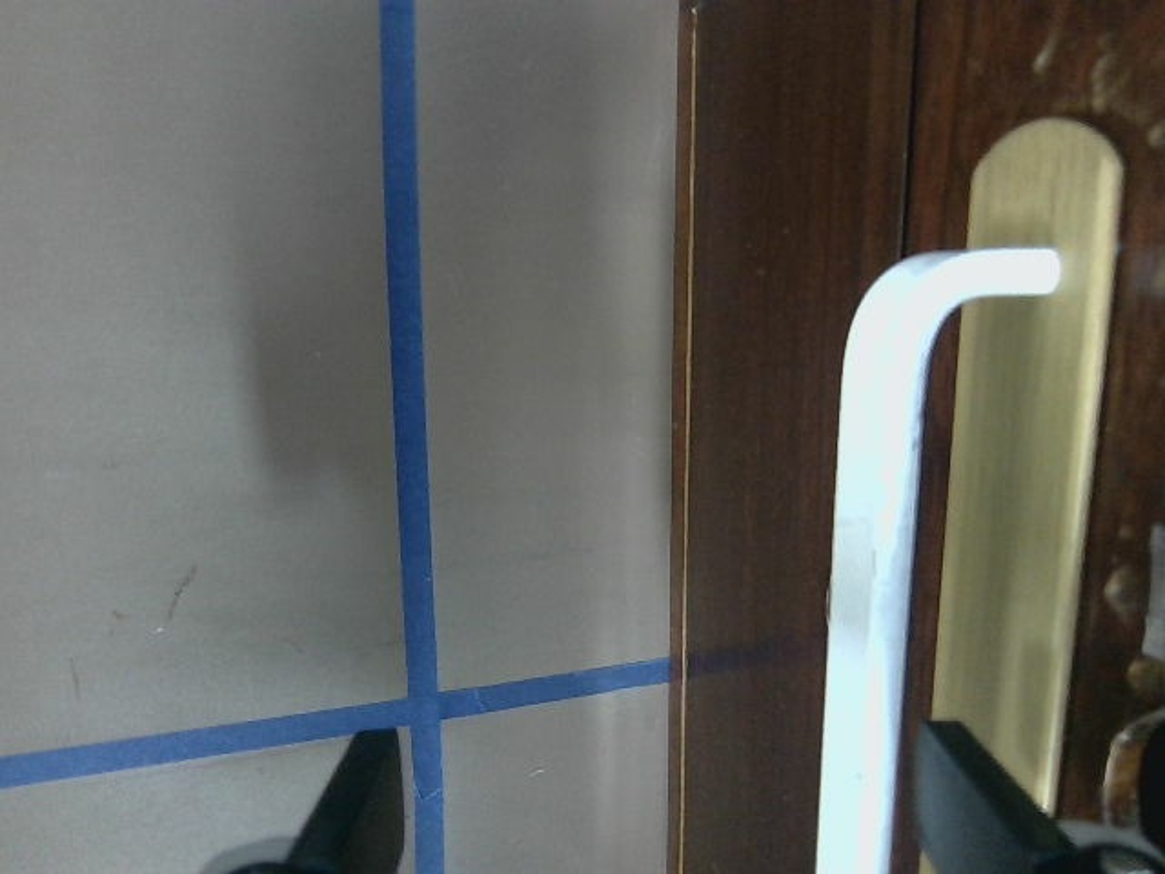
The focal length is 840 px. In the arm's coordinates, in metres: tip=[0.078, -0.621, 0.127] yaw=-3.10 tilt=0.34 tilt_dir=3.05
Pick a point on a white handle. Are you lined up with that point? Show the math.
White handle: pixel (874, 548)
Where the gripper would land: (497, 556)
Gap right in the picture: about 0.028 m
Gap up in the picture: about 0.042 m
Picture right, in the arm's axes = (cos(yaw), sin(yaw)) = (cos(-3.10), sin(-3.10)) = (-0.999, -0.042)
Picture up, in the arm's axes = (-sin(yaw), cos(yaw)) = (0.042, -0.999)
Move = gap right * picture right + gap up * picture up = 0.028 * (-0.999, -0.042) + 0.042 * (0.042, -0.999) = (-0.026, -0.043) m
New position = tip + move = (0.078, -0.621) + (-0.026, -0.043) = (0.052, -0.664) m
Length of the move = sqrt((-0.026)^2 + (-0.043)^2) = 0.050 m
Lined up (within 0.02 m)? 0.050 >= 0.02, so no
